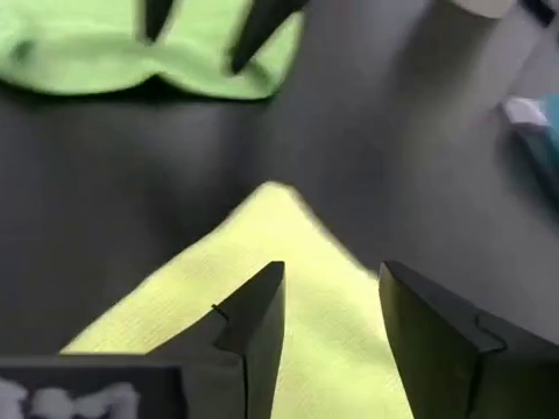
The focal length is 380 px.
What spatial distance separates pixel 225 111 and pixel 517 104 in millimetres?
281

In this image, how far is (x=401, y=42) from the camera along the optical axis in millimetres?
404

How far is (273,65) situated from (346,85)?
78 millimetres

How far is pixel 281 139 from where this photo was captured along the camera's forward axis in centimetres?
26.2

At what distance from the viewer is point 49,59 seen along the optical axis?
22.8 cm

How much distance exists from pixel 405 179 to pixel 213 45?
17.4 cm

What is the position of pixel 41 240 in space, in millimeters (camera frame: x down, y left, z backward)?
(14, 109, -175)

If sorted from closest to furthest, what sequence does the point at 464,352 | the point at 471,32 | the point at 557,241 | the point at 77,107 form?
the point at 464,352
the point at 77,107
the point at 557,241
the point at 471,32

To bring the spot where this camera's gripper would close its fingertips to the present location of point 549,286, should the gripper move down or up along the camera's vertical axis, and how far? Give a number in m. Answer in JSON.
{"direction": "down", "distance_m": 0.033}

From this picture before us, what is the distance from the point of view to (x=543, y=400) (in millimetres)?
44

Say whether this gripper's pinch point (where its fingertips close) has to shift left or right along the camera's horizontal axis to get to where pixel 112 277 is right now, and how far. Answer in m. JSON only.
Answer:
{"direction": "left", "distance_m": 0.091}

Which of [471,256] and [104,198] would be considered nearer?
[104,198]

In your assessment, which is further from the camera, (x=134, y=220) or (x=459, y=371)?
(x=134, y=220)

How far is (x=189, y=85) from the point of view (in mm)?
255

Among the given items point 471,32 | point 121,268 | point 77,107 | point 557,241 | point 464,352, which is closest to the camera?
point 464,352

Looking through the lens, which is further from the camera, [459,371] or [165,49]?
[165,49]

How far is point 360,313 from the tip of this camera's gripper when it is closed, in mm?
70

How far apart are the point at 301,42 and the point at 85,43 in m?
0.185

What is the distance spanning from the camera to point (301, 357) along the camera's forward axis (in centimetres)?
15.5

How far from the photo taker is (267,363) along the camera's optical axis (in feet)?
0.254

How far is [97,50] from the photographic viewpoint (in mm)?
248

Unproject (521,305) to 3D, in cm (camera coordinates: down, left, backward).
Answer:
(6.0, -15.0, -22.5)

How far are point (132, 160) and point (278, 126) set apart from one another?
0.104 m

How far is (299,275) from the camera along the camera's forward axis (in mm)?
175

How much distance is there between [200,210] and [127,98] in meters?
0.097

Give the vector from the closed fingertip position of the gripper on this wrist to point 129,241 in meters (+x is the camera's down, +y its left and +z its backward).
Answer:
(-0.003, 0.088, -0.077)

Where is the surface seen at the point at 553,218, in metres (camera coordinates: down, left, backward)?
(0.007, -0.220, -0.289)
